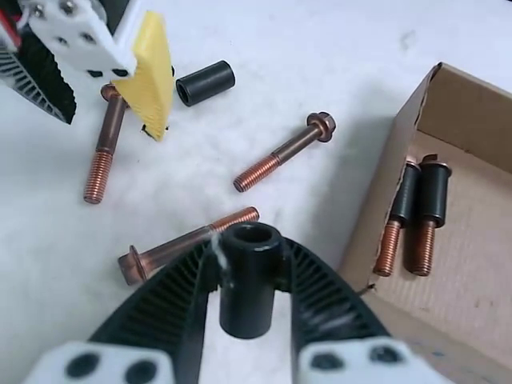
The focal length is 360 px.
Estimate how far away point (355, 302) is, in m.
0.096
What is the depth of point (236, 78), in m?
0.250
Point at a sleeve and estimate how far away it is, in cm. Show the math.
Position in the image: (249, 281)
Opposite edges: (246, 221), (259, 336)
Size in pixels = sqrt((259 - 246)**2 + (336 - 221)**2) = 116 px
True size ~ 4.1 cm
Depth = focal length * true size / size in pixels = 360 * 4.1 / 116 = 12.7 cm
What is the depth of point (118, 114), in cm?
20.6
